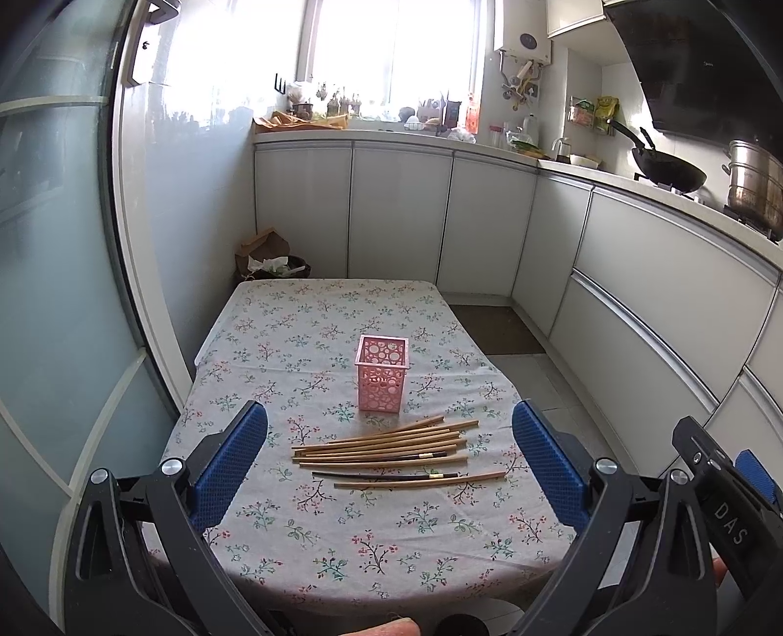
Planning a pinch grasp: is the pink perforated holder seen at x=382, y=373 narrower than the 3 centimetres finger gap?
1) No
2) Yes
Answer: 1
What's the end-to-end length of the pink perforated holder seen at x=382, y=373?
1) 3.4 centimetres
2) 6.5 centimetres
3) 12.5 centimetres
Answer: 3
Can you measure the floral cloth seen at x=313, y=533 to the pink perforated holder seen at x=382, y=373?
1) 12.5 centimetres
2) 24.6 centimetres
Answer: 2
